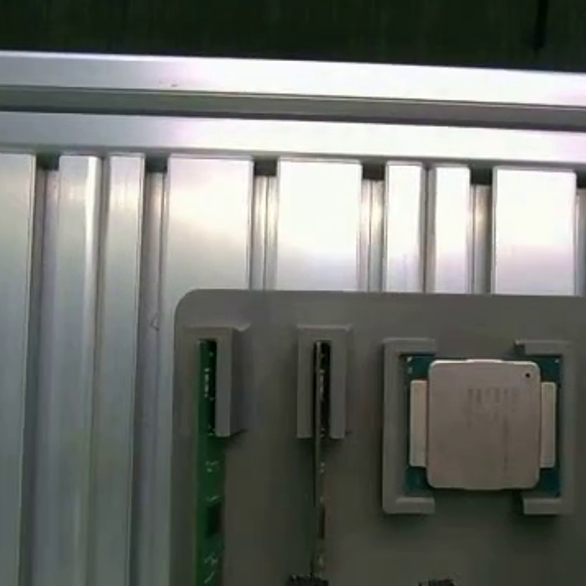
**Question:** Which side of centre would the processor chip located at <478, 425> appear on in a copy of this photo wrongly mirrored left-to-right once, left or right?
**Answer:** Left

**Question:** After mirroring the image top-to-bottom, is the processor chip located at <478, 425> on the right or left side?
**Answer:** Right

